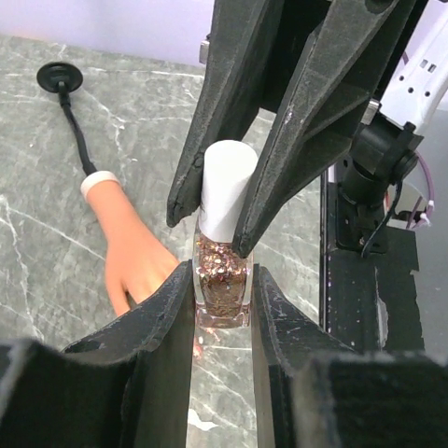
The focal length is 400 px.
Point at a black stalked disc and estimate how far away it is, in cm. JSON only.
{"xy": [56, 72], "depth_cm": 60.8}
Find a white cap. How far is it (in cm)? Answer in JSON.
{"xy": [229, 158], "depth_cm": 11.3}
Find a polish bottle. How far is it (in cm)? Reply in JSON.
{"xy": [223, 270], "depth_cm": 12.8}
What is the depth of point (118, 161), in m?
0.590
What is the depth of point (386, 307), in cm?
49.5
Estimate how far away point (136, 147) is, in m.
0.611
